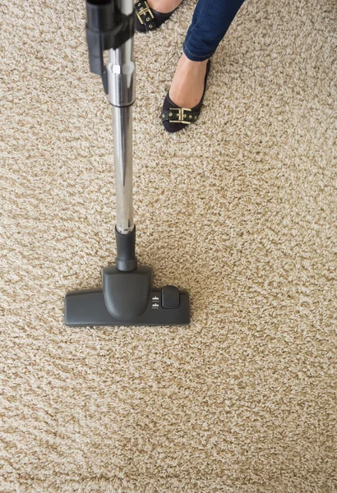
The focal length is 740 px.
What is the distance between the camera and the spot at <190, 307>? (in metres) The camera is 1.580 metres from the spot at <190, 307>.
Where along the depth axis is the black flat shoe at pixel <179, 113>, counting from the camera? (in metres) Approximately 1.672 metres.
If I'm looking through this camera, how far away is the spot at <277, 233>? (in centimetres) The depth is 164.3 centimetres.
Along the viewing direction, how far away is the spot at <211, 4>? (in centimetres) It's 143.2 centimetres away.
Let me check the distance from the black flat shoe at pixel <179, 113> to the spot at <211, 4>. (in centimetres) About 29.8 centimetres, straight-line.
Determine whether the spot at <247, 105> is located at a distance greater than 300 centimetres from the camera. no
